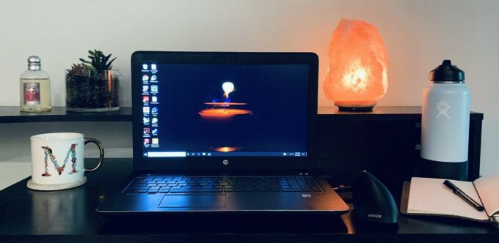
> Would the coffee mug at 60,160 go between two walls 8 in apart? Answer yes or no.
yes
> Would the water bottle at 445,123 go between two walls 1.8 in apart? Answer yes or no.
no
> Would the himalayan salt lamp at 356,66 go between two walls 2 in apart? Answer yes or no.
no
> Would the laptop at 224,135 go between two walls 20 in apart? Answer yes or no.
yes
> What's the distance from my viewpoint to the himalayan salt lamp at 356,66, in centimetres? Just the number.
133.4
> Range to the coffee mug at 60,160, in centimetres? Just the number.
121.2
